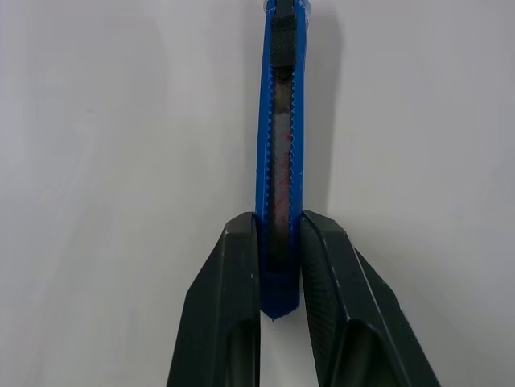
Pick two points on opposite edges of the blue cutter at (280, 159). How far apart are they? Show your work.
Actual span ~ 1.4 cm
Endpoints: (257, 158), (303, 160)
Apparent span = sqrt((303 - 257)**2 + (160 - 158)**2) = 46 px
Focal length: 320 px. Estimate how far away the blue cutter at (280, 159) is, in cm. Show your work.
Distance from the camera = focal length * actual span / apparent span = 320 * 1.4 / 46 = 9.7 cm
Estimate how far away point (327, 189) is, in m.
0.099
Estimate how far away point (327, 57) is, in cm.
10.9
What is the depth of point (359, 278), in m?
0.065
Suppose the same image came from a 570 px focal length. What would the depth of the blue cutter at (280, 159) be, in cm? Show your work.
Distance from the camera = focal length * actual span / apparent span = 570 * 1.4 / 46 = 17.3 cm
